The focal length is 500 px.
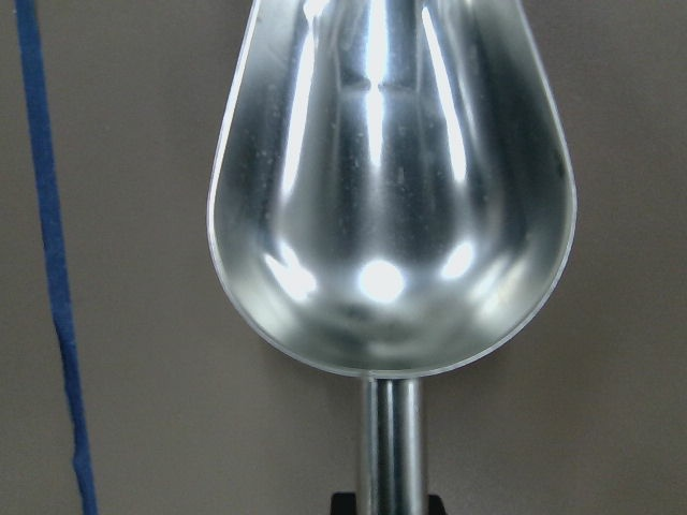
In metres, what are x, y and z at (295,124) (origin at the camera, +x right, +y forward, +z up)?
(-0.016, 0.166, 0.044)

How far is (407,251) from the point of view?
0.517ft

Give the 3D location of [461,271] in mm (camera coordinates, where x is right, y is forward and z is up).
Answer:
(37, 157, -5)

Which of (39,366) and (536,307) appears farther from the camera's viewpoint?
(39,366)

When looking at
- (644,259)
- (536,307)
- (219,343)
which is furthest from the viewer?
(219,343)

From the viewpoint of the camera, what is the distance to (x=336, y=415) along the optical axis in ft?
0.675

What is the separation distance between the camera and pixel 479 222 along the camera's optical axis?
16.0cm

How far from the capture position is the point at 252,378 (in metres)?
0.208

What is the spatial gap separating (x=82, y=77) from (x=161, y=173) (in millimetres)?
50

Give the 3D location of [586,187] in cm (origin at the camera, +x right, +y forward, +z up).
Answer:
(8.9, 18.3, 2.5)

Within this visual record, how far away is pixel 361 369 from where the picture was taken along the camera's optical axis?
0.141 meters

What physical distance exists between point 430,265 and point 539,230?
0.038 meters

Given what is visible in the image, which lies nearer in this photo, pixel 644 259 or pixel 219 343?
pixel 644 259

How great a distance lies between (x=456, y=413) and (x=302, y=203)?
0.351 feet

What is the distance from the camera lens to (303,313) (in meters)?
0.155

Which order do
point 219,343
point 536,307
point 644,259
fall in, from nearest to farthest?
point 536,307 < point 644,259 < point 219,343

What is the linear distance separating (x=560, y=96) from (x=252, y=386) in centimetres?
16.5

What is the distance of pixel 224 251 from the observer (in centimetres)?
15.9

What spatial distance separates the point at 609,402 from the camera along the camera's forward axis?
19.2cm

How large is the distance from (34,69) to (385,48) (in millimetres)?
145

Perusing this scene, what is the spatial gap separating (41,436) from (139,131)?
0.145 m

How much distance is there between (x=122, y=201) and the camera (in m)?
0.205

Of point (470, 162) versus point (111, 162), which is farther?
point (111, 162)
